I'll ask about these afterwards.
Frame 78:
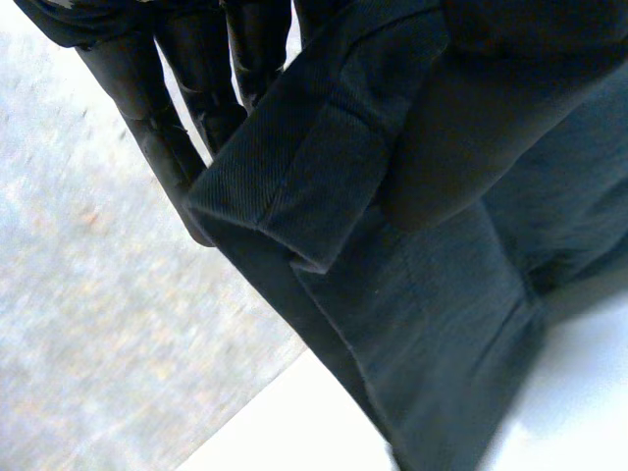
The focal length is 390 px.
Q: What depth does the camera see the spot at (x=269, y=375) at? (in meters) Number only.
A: 0.700
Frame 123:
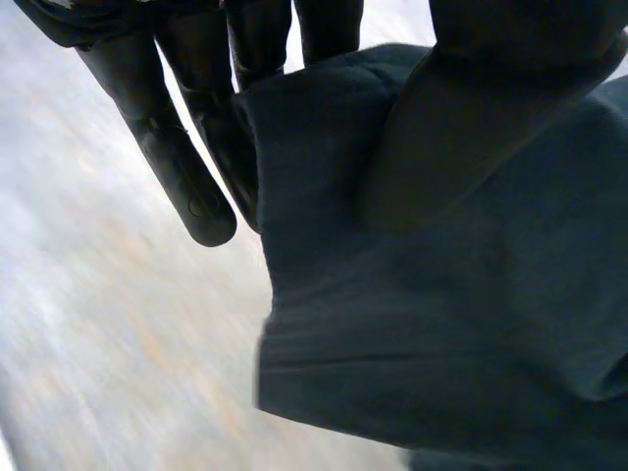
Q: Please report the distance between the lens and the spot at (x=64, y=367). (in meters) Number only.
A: 0.486
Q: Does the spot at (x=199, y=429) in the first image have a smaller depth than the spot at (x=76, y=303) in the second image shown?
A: no
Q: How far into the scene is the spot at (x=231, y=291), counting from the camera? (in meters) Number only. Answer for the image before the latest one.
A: 0.669
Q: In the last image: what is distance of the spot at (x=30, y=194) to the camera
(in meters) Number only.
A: 0.537
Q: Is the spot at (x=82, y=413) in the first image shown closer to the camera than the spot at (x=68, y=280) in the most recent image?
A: no
